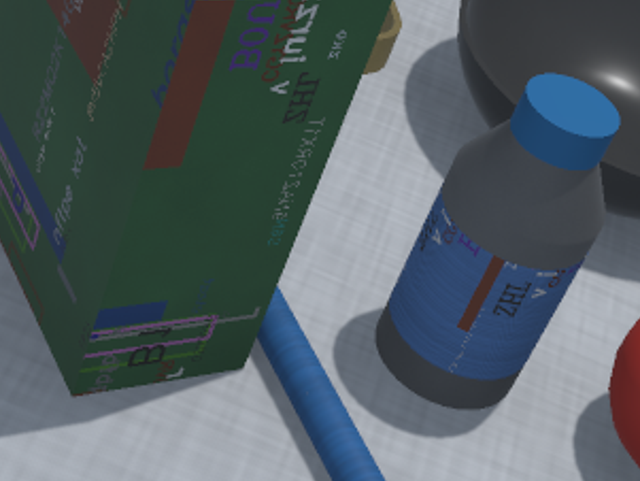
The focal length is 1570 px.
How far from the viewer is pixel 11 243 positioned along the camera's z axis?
0.501 m

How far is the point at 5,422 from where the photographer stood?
18.00 inches

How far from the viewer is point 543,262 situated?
0.479 metres

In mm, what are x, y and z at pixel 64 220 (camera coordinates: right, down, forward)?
(-76, -6, 462)

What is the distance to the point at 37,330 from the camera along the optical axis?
0.488 meters

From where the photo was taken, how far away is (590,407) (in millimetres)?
541

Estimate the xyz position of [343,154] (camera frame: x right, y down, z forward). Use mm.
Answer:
(9, -33, 605)

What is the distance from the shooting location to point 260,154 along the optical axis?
1.416 ft

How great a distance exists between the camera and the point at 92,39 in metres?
0.433

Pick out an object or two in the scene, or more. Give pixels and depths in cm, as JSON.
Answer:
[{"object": "box", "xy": [124, 22], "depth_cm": 41.4}, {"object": "bottle", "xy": [500, 247], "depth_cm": 47.6}, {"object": "marker", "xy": [345, 454], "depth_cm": 47.2}]

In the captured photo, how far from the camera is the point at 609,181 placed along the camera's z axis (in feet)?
1.898
